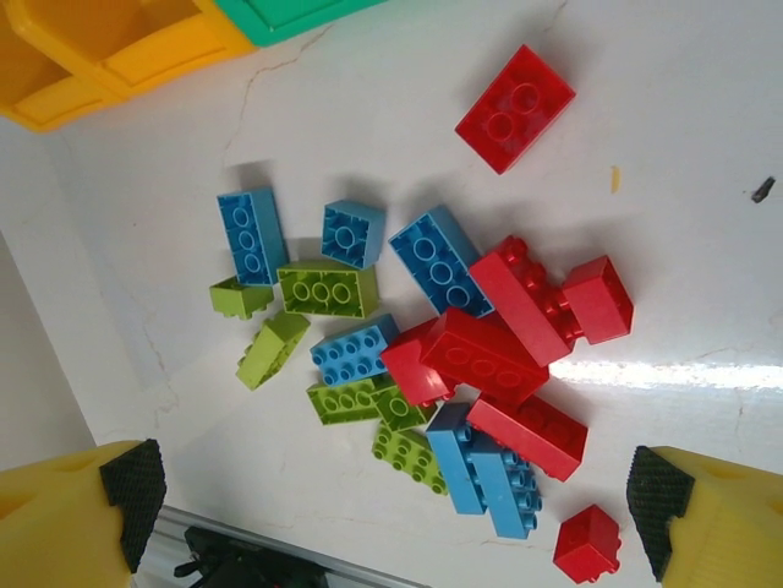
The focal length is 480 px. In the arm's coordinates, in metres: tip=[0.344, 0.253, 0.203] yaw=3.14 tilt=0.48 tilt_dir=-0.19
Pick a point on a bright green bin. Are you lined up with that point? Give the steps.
Bright green bin: at (267, 21)
Where the gripper would land: (559, 238)
Gap right in the image ≈ -0.149 m
Gap up in the image ≈ 0.104 m
Image right, in the arm's axes = (cos(yaw), sin(yaw)) = (cos(3.14), sin(3.14)) = (-1.000, 0.002)
Image up, in the arm's axes = (-sin(yaw), cos(yaw)) = (-0.002, -1.000)
Move = gap right · image right + gap up · image up = -0.149 · (-1.000, 0.002) + 0.104 · (-0.002, -1.000) = (0.149, -0.104) m
Target = tip + move = (0.344, 0.253) + (0.149, -0.104) = (0.493, 0.149) m
Distance to move = √(0.149² + (-0.104)²) = 0.182 m
Lined up (within 0.02 m)? 0.182 ≥ 0.02, so no
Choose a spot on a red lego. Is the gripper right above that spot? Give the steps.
Red lego: at (529, 94)
Where the gripper would land: (559, 238)
Gap right in the image ≈ -0.018 m
Gap up in the image ≈ 0.069 m
Image right, in the arm's axes = (cos(yaw), sin(yaw)) = (cos(3.14), sin(3.14)) = (-1.000, 0.002)
Image up, in the arm's axes = (-sin(yaw), cos(yaw)) = (-0.002, -1.000)
Move = gap right · image right + gap up · image up = -0.018 · (-1.000, 0.002) + 0.069 · (-0.002, -1.000) = (0.018, -0.069) m
Target = tip + move = (0.344, 0.253) + (0.018, -0.069) = (0.362, 0.184) m
Distance to move = √(0.018² + (-0.069)²) = 0.071 m
Lined up (within 0.02 m)? 0.071 ≥ 0.02, so no
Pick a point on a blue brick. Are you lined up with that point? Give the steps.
Blue brick: at (248, 213)
Where the gripper would land: (559, 238)
Gap right in the image ≈ -0.195 m
Gap up in the image ≈ -0.003 m
Image right, in the arm's axes = (cos(yaw), sin(yaw)) = (cos(3.14), sin(3.14)) = (-1.000, 0.002)
Image up, in the arm's axes = (-sin(yaw), cos(yaw)) = (-0.002, -1.000)
Move = gap right · image right + gap up · image up = -0.195 · (-1.000, 0.002) + (-0.003) · (-0.002, -1.000) = (0.195, 0.003) m
Target = tip + move = (0.344, 0.253) + (0.195, 0.003) = (0.539, 0.256) m
Distance to move = √(0.195² + 0.003²) = 0.195 m
Lined up (within 0.02 m)? 0.195 ≥ 0.02, so no
